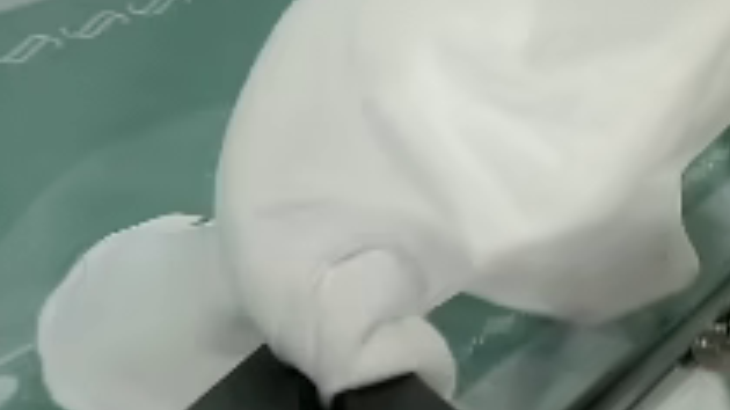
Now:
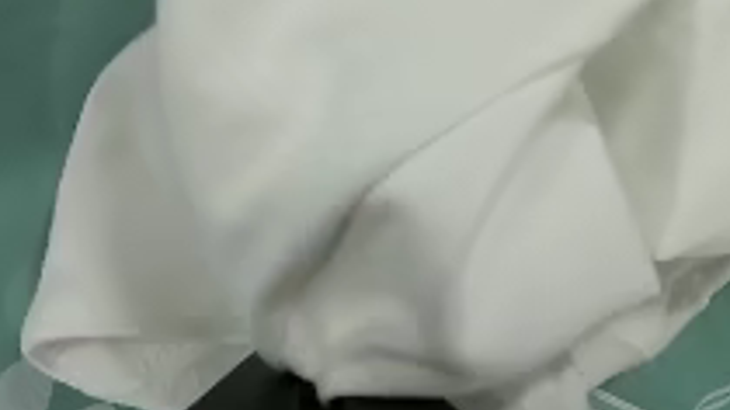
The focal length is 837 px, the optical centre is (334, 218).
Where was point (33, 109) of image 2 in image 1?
out of view
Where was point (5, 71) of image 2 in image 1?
out of view
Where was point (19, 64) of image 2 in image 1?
out of view
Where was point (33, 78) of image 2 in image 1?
out of view
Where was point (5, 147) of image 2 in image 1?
out of view
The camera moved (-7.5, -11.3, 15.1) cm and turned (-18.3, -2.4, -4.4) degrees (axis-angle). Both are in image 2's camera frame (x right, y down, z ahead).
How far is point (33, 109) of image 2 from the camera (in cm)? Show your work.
Match in image 1: out of view, so can't triangulate
Depth ≈ 16.5 cm
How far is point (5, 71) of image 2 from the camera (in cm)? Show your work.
Match in image 1: out of view, so can't triangulate
Depth ≈ 16.1 cm
